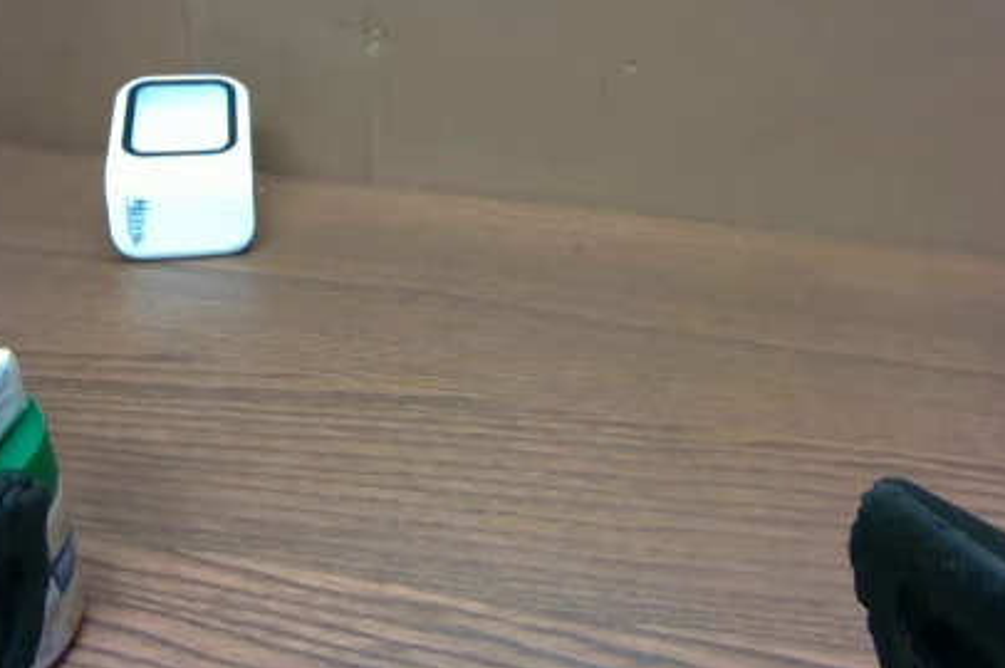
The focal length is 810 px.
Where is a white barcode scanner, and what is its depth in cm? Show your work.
Pixel: (176, 167)
Edges: (107, 167), (251, 167)
Size in pixels = 251 - 107 = 144 px
Actual size ≈ 8.8 cm
Depth = focal length · actual size / size in pixels = 810 · 8.8 / 144 = 49.5 cm
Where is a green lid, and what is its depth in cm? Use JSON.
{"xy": [23, 451], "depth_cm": 24.3}
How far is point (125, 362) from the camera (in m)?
0.419
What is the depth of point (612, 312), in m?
0.490
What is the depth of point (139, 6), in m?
0.626
